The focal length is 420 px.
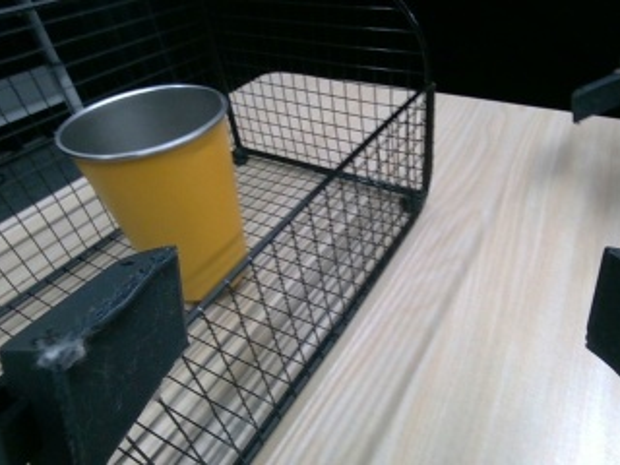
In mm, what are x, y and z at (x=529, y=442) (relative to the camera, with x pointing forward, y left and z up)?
(190, -104, -100)

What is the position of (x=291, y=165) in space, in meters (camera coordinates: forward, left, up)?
(0.409, 0.017, 0.064)

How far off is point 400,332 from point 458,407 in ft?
0.180

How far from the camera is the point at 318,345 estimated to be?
0.241 metres

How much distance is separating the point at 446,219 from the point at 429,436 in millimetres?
172

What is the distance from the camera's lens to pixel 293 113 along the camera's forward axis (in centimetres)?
51.8

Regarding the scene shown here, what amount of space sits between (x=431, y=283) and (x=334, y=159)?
0.610ft

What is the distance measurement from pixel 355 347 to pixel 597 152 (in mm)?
306

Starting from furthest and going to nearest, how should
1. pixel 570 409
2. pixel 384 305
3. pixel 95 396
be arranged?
pixel 384 305
pixel 570 409
pixel 95 396

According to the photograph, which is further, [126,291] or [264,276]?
[264,276]

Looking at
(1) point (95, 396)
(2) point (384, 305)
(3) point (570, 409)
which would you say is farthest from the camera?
(2) point (384, 305)

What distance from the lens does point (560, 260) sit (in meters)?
0.274

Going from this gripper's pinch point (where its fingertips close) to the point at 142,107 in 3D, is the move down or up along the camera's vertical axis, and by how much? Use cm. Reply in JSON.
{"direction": "up", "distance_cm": 8.3}

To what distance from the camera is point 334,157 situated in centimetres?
41.9

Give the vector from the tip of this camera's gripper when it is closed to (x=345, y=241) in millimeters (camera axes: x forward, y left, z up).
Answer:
(206, -8, 1)

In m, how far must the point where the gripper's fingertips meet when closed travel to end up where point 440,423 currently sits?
0.135

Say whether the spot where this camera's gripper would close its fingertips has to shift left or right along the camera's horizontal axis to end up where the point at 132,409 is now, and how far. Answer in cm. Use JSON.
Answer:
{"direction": "left", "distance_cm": 4.8}

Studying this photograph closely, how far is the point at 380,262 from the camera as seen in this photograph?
0.935ft

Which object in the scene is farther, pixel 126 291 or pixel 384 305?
pixel 384 305

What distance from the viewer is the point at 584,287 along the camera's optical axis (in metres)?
0.253

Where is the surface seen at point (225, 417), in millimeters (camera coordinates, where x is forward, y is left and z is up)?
(223, 43, -96)

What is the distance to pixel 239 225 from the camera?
10.45 inches

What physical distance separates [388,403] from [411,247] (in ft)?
0.406

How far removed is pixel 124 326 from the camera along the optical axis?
65 millimetres

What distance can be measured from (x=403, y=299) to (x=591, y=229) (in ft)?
0.513

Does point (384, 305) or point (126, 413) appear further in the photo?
point (384, 305)

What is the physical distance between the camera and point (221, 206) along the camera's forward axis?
0.786ft
